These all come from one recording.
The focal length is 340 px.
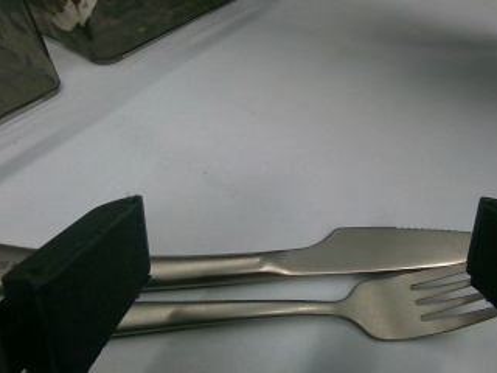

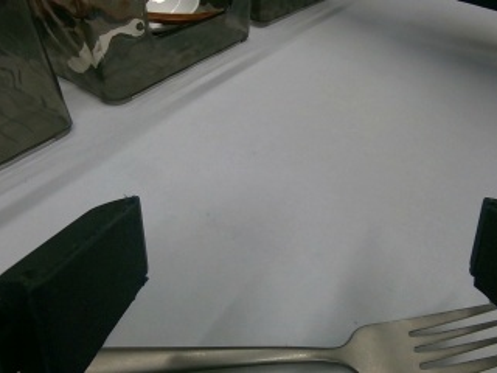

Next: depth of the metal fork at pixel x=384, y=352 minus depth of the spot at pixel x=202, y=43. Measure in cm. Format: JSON {"value_cm": -13.3}
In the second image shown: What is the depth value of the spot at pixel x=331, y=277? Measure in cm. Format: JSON {"value_cm": 14.5}
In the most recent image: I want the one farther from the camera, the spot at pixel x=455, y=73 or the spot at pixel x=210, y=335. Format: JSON {"value": "spot at pixel x=455, y=73"}
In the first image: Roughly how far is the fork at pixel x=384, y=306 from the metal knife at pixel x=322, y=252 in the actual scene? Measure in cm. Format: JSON {"value_cm": 3.0}
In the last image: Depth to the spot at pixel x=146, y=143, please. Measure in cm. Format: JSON {"value_cm": 19.6}
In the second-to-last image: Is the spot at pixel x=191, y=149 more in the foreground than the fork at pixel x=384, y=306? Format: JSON {"value": false}
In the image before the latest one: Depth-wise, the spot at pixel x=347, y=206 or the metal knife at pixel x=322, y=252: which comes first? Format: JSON {"value": "metal knife at pixel x=322, y=252"}
